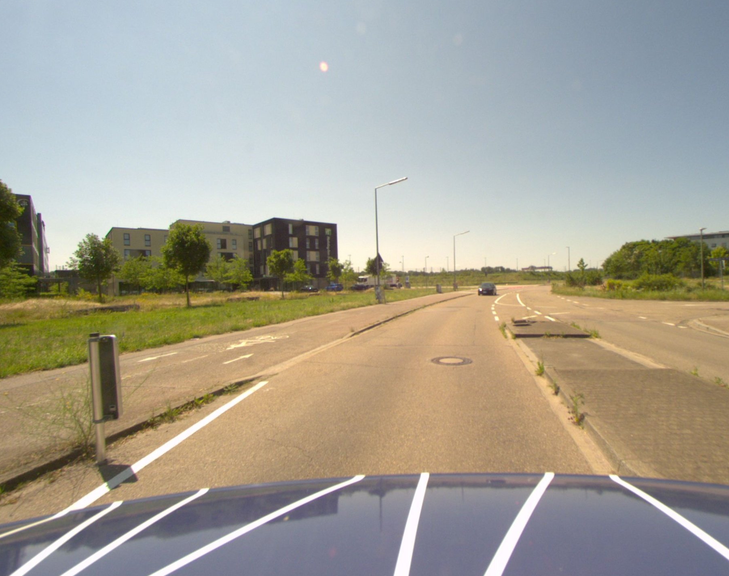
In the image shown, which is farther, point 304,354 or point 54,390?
point 304,354

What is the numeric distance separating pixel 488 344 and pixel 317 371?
4.76m

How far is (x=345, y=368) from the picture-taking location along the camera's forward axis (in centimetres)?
727

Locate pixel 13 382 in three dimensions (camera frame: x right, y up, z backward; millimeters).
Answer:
(-5804, -1601, -7380)

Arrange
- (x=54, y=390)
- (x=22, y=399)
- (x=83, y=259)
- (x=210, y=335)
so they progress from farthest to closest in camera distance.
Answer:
1. (x=83, y=259)
2. (x=210, y=335)
3. (x=54, y=390)
4. (x=22, y=399)

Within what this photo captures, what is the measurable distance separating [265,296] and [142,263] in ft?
124

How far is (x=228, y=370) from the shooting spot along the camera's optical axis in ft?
24.9

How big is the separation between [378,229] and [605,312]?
15.7 metres

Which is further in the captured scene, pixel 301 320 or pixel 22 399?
pixel 301 320

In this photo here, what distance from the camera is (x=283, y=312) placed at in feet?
67.5

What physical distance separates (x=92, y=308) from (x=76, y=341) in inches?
749

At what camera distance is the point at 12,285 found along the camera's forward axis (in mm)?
46640

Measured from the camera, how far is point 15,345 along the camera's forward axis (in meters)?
11.9

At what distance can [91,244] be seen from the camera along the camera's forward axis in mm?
39589

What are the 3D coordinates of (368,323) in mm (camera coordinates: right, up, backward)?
(302, -1423, -14786)

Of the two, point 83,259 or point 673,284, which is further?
point 83,259

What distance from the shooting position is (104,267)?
39.9 m

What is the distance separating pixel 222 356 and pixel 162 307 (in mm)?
21275

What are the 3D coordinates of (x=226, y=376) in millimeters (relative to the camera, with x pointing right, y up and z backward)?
(-2395, -1606, -7189)

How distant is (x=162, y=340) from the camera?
36.1 ft

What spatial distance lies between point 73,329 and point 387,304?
16580 millimetres

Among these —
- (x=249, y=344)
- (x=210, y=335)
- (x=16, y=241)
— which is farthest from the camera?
(x=16, y=241)

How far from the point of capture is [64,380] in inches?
291
